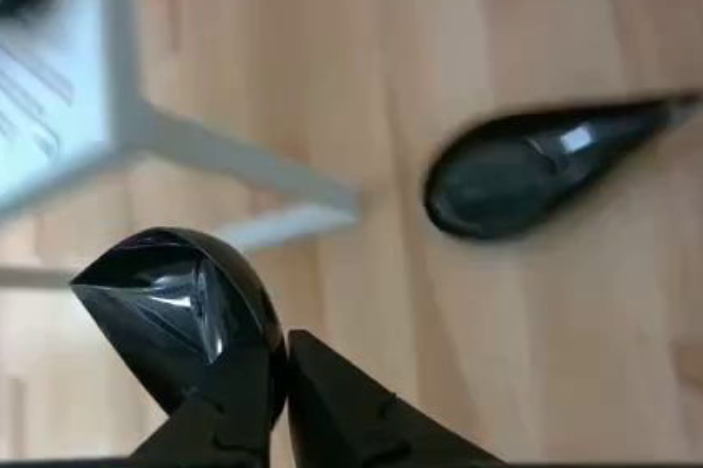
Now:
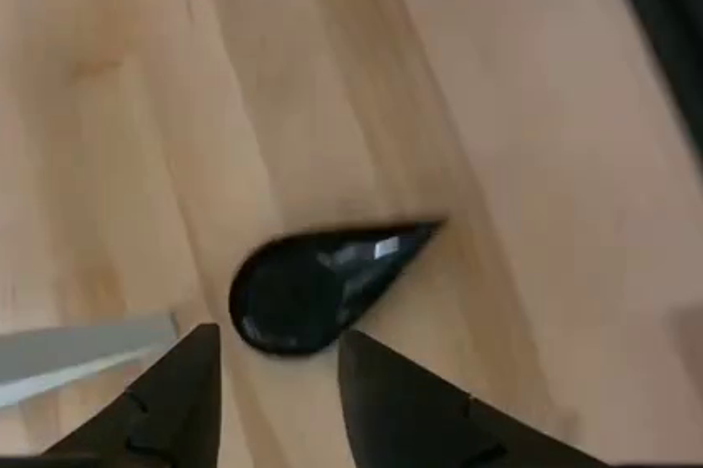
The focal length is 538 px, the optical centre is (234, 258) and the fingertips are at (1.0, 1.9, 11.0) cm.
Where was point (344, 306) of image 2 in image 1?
[552, 188]
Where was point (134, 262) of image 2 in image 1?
[330, 143]
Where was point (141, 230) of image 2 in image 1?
[342, 114]
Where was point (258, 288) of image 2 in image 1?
[457, 172]
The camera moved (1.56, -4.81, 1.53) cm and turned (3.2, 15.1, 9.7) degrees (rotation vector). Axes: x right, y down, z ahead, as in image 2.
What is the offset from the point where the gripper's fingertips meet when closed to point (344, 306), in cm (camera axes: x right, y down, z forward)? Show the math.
Same point in image 1: (552, 188)
Lens distortion: small
With the camera's turn undone = (552, 188) rotated by (-3.2, -15.1, -9.7) degrees = (371, 189)
Parallax in y = 189 − 306 = -117 px
Pixels from centre = 189 − 258 = -69 px
Depth = (focal length × move down − pixels from centre × move ahead) / parallax = (538 × (-4.81) − (-69) × 1.53) / (-117) = (-2587.78 − (-105.57)) / (-117) = -2482.21 / (-117) = 21.2 cm
Right of the camera = (x − centre x) × depth / focal length = (344 − 234) × 21.2 / 538 = 4.3 cm
Down from the camera = (y − centre y) × depth / focal length = (306 − 258) × 21.2 / 538 = 1.9 cm
Offset = (right, down, depth) − fingertips = (4.3, 1.9, 21.2) − (1.0, 1.9, 11.0) = (3.3, 0.0, 10.2) cm
Between the fingers? no
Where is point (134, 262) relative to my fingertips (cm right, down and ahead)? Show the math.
Same point in image 1: (330, 143)
Lens distortion: small
With the camera's turn undone = (330, 143) rotated by (-3.2, -15.1, -9.7) degrees = (170, 173)
Parallax in y = 173 − 262 = -89 px
Pixels from centre = 173 − 258 = -85 px
Depth = (focal length × move down − pixels from centre × move ahead) / parallax = (538 × (-4.81) − (-85) × 1.53) / (-89) = (-2587.78 − (-130.05)) / (-89) = -2457.73 / (-89) = 27.6 cm
Right of the camera = (x − centre x) × depth / focal length = (134 − 234) × 27.6 / 538 = -5.1 cm
Down from the camera = (y − centre y) × depth / focal length = (262 − 258) × 27.6 / 538 = 0.2 cm
Offset = (right, down, depth) − fingertips = (-5.1, 0.2, 27.6) − (1.0, 1.9, 11.0) = (-6.1, -1.7, 16.6) cm
Between the fingers? no
